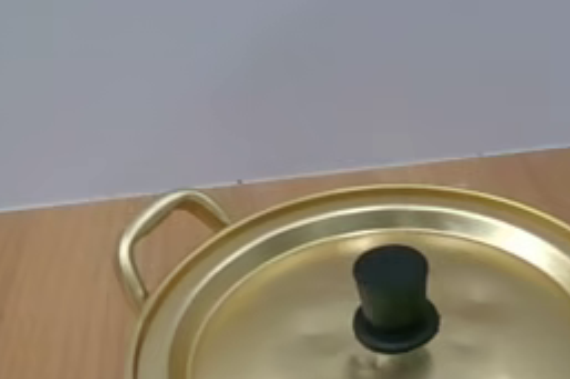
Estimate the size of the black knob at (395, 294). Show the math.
True size ≈ 3.3 cm
Opposite edges: (395, 244), (395, 353)
Size in pixels = 353 - 244 = 109 px
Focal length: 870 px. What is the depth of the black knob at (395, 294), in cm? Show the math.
Depth = focal length * true size / size in pixels = 870 * 3.3 / 109 = 26.3 cm
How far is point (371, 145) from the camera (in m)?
0.489
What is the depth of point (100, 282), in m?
0.429
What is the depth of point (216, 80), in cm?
45.4
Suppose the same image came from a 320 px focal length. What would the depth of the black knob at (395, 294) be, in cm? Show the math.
Depth = focal length * true size / size in pixels = 320 * 3.3 / 109 = 9.7 cm
